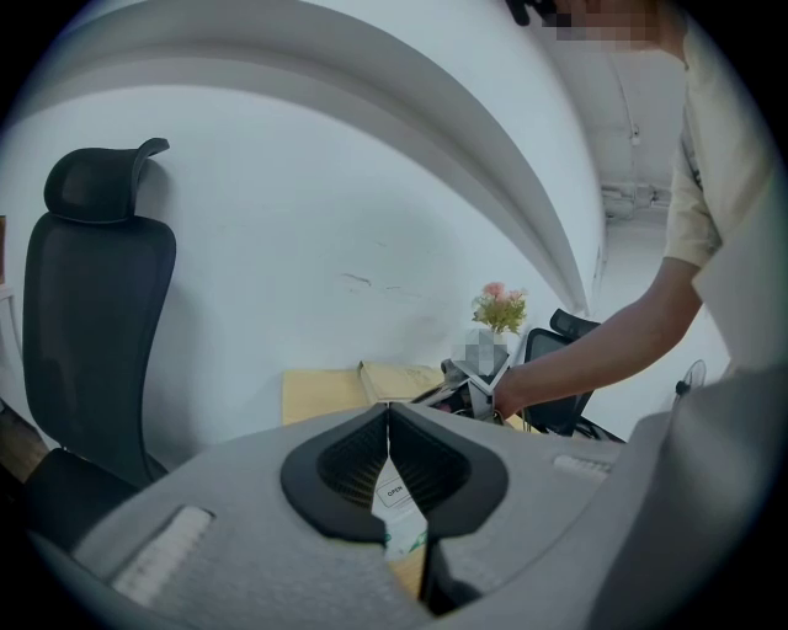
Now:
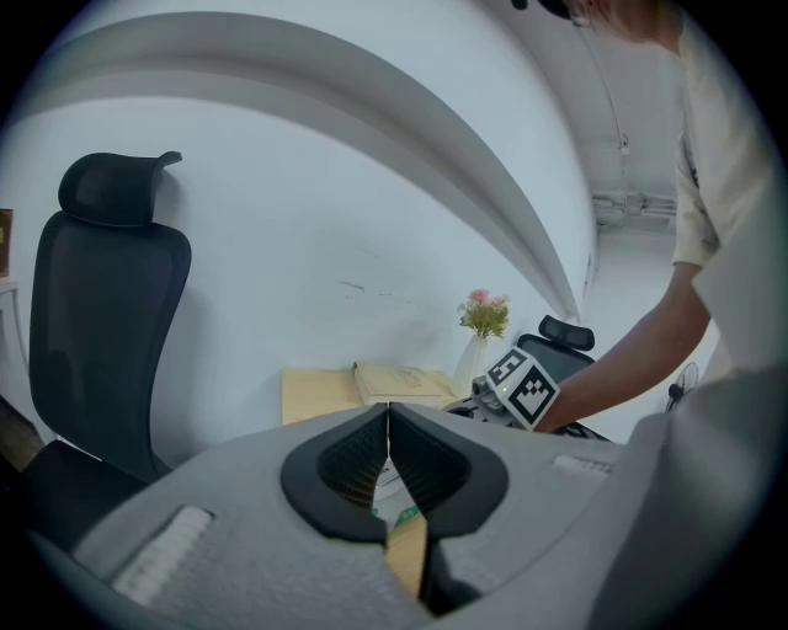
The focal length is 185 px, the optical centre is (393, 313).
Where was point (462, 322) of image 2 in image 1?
[475, 318]
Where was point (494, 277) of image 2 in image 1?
[506, 269]
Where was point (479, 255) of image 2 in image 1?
[491, 245]
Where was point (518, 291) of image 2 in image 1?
[531, 283]
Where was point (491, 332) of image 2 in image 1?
[507, 328]
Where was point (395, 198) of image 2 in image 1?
[403, 183]
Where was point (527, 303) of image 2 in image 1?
[539, 296]
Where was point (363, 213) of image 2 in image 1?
[368, 199]
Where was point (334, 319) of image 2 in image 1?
[337, 315]
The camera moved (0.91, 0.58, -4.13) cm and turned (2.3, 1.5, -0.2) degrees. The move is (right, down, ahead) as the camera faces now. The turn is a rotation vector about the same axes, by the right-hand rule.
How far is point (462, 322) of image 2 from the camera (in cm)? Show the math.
Same point in image 1: (475, 318)
Lens distortion: small
Corrected for the turn = (475, 318) rotated by (-2.3, -1.5, 0.2) degrees = (469, 326)
Shift in x = 469 − 462 = 7 px, too small to triangulate
Depth by eye ≈ 58.9 cm
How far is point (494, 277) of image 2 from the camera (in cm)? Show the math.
Same point in image 1: (506, 269)
Lens distortion: too large to triangulate
Depth by eye ≈ 80.9 cm
